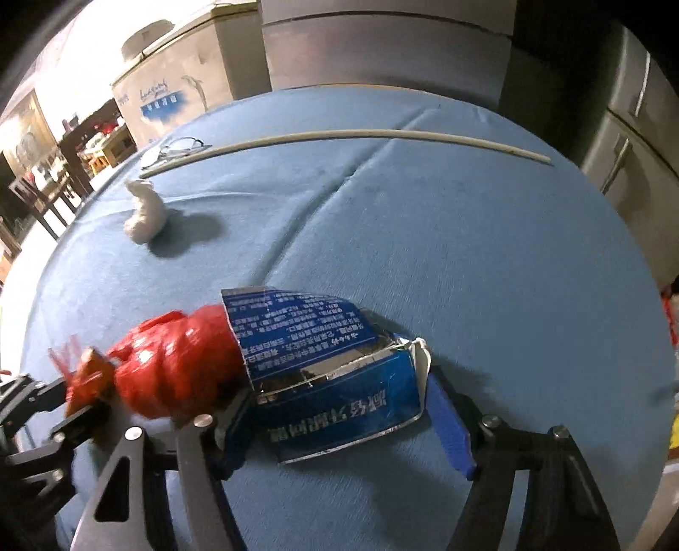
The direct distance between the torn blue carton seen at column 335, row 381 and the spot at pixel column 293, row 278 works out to 6 cm.
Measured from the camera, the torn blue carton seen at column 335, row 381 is 9 cm away.
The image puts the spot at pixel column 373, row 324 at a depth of 11 cm.
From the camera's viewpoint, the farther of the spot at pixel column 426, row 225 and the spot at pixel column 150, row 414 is the spot at pixel column 426, row 225.
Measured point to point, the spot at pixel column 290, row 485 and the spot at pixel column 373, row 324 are 8 cm apart.
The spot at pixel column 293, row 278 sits 14 cm from the camera.
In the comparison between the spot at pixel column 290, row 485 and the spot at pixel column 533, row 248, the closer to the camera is the spot at pixel column 290, row 485.
